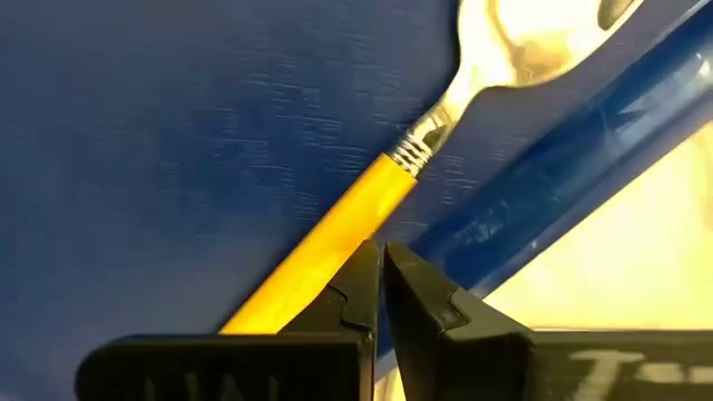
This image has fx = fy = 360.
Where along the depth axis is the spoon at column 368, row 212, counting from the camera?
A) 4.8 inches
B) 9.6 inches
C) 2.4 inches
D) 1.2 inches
A
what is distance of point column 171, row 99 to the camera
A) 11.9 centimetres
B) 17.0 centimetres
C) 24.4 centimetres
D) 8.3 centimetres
A
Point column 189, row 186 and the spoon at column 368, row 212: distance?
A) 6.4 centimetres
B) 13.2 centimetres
A
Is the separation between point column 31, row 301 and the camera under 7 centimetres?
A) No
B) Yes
A
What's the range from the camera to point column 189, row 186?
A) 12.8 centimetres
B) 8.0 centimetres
A
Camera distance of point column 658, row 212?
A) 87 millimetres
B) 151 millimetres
B
